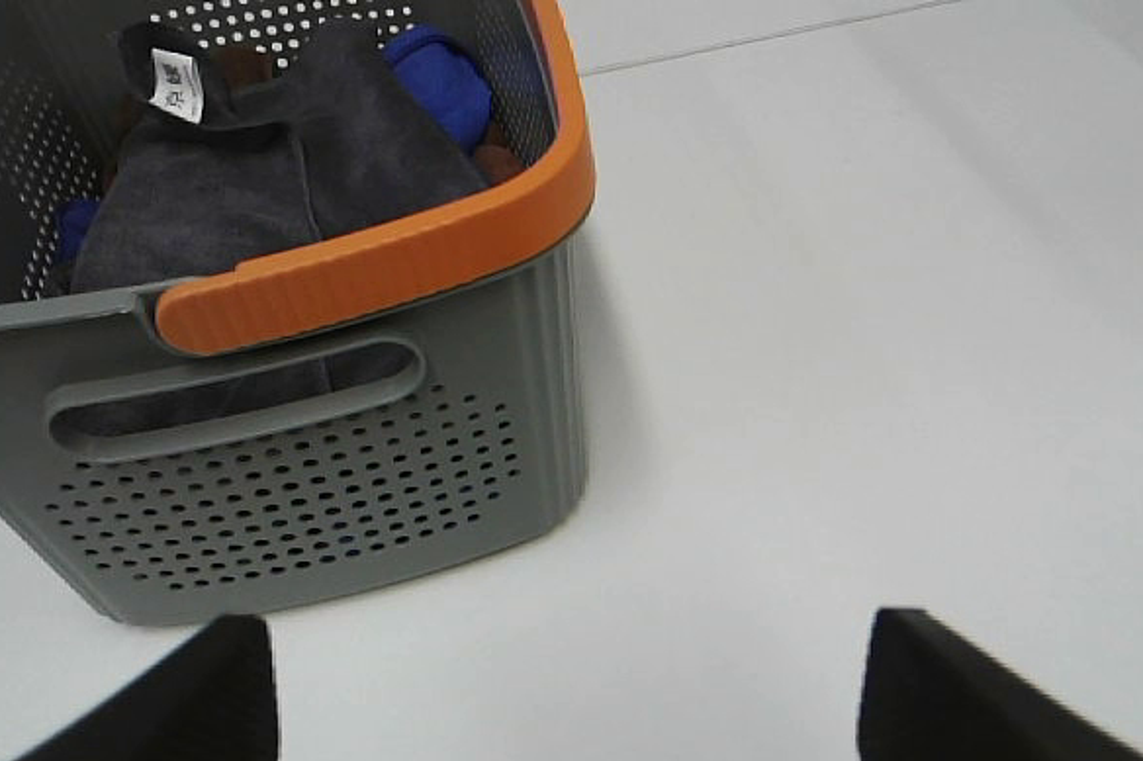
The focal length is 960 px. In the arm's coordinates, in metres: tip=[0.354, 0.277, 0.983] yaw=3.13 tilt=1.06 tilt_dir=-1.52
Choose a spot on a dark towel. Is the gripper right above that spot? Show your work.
Dark towel: at (257, 167)
Going straight down, the gripper lands: below the picture
Error right in the picture: about -0.171 m
Error up in the picture: about 0.366 m
Picture right, in the arm's axes = (cos(yaw), sin(yaw)) = (cos(3.13), sin(3.13)) = (-1.000, 0.012)
Picture up, in the arm's axes = (-sin(yaw), cos(yaw)) = (-0.012, -1.000)
Move = error right * picture right + error up * picture up = -0.171 * (-1.000, 0.012) + 0.366 * (-0.012, -1.000) = (0.167, -0.368) m
New position = tip + move = (0.354, 0.277) + (0.167, -0.368) = (0.521, -0.091) m
Distance to move = sqrt(0.167^2 + (-0.368)^2) = 0.404 m
Lined up (within 0.02 m)? 0.404 >= 0.02, so no
